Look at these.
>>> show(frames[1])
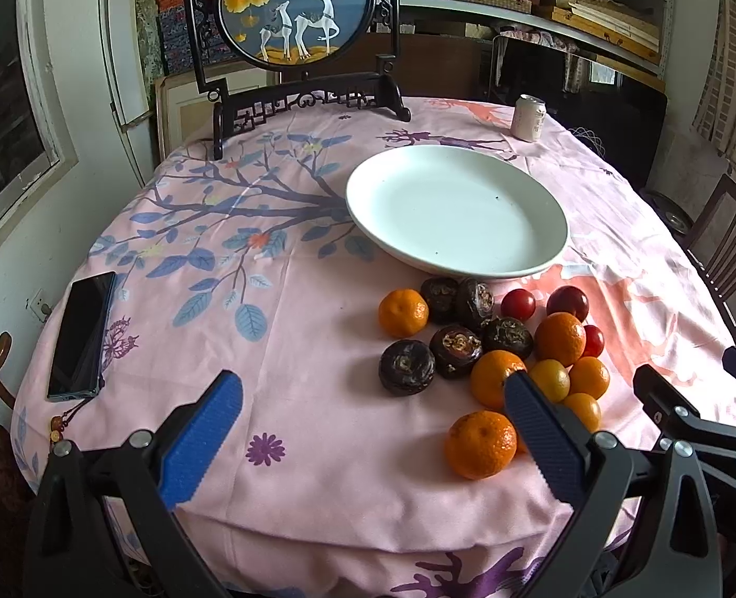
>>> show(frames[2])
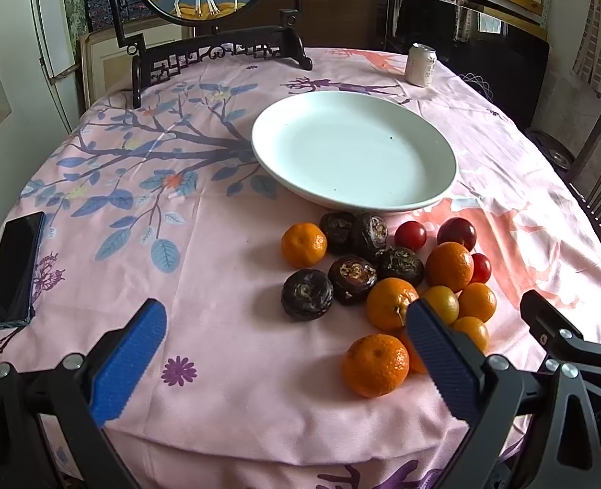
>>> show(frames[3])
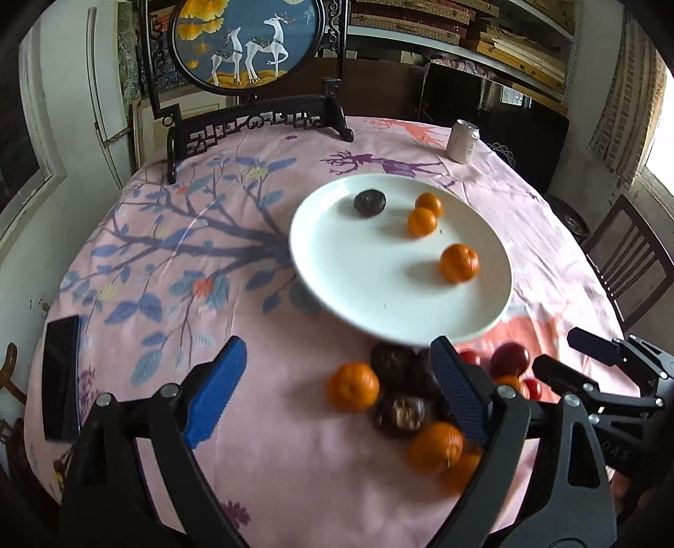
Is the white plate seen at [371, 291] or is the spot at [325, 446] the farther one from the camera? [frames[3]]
The white plate seen at [371, 291] lies farther out.
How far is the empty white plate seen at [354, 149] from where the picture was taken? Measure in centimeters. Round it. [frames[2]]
The depth is 36 cm.
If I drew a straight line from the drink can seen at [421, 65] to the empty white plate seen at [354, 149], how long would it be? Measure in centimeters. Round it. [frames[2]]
Roughly 35 cm.
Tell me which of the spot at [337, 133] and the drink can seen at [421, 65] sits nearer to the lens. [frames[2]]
The spot at [337, 133] is the nearer one.
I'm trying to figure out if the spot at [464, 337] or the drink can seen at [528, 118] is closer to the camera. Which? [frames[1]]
The spot at [464, 337] is closest.
